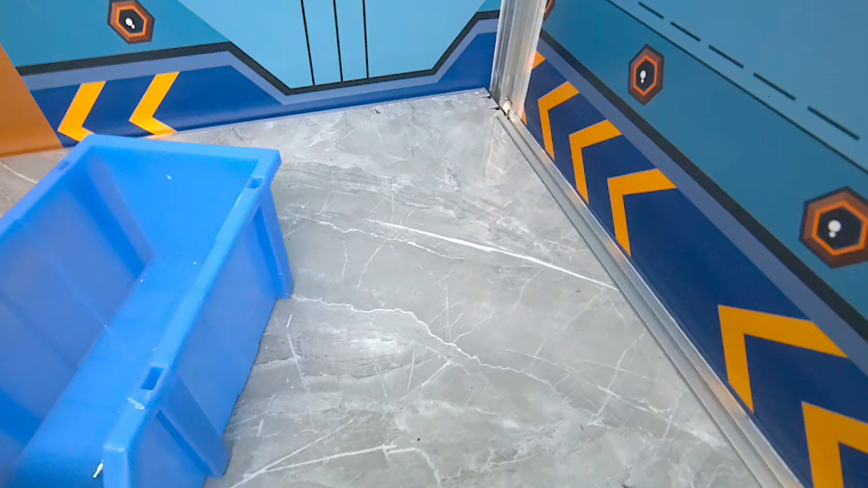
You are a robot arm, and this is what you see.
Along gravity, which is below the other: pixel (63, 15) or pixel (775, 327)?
Pixel (775, 327).

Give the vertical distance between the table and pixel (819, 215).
0.103 m.

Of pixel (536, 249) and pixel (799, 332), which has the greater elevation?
Pixel (799, 332).

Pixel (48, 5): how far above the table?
0.131 m.

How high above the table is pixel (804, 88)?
0.156 m.

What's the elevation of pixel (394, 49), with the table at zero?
0.046 m.

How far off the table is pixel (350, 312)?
0.000 m.

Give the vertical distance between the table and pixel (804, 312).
0.048 m.

